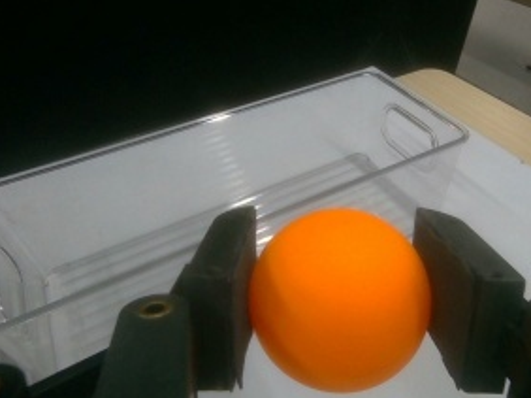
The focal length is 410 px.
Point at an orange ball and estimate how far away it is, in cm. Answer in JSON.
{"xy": [337, 298], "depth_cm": 7.4}
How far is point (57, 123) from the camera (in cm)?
96.8
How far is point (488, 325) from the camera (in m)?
0.069
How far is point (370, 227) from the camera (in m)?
0.083
